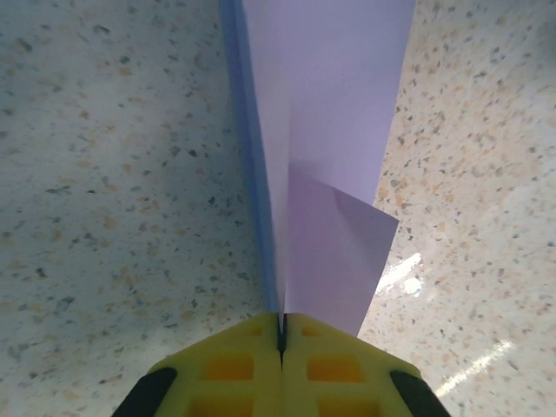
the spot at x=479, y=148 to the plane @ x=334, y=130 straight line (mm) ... 60
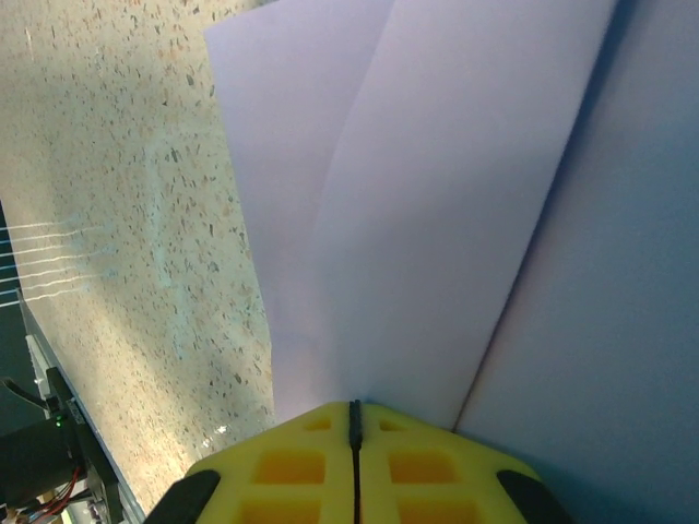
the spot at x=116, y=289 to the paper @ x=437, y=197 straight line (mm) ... 205
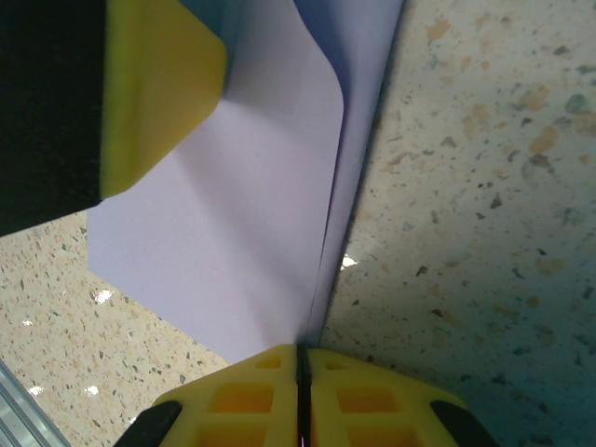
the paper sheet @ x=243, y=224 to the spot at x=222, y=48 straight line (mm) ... 41
